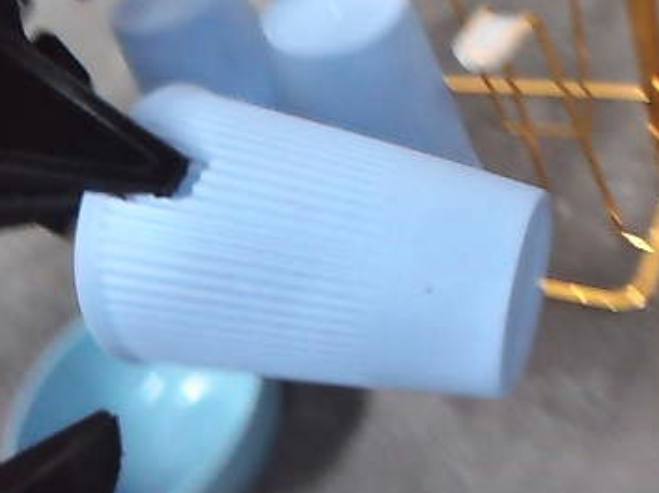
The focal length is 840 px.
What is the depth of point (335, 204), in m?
0.21
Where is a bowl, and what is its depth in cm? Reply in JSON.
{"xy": [198, 424], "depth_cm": 39.1}
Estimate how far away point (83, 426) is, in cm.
11.5
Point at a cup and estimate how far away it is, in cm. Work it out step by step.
Position in the image: (323, 254)
Edges: (81, 210), (539, 280)
Apparent size = √((539 - 81)² + (280 - 210)²) = 463 px
Real size ≈ 12.0 cm
Distance from the camera = focal length · real size / apparent size = 840 · 12.0 / 463 = 21.8 cm
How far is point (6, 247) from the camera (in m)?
0.55
